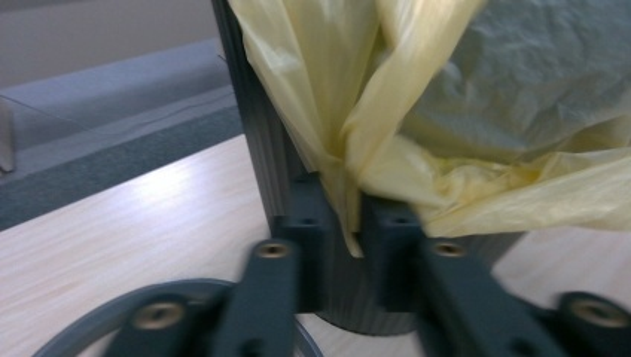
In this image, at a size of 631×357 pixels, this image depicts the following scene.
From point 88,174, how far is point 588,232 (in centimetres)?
155.0

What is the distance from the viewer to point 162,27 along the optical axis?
136.1 cm

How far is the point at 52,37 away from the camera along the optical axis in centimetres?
116.5

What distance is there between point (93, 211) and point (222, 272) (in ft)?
0.587

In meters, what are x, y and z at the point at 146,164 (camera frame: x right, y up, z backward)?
(-0.709, 0.062, -1.353)

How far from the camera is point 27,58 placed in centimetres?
115.8

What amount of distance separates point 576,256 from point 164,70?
2150 mm

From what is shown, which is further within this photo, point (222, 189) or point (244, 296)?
point (222, 189)

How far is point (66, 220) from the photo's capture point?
35.5 cm

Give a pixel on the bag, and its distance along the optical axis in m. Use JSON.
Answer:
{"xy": [372, 127], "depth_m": 0.085}

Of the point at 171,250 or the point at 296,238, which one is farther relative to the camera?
the point at 171,250

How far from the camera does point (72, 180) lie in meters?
1.279

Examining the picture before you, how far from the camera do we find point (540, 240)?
345 mm

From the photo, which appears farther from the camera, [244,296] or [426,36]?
[426,36]

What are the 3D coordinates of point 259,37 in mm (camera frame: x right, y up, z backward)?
(-16, 40, -91)

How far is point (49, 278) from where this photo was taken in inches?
12.06

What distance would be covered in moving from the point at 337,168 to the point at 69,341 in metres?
0.300

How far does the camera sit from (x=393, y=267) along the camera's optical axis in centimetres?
7.8
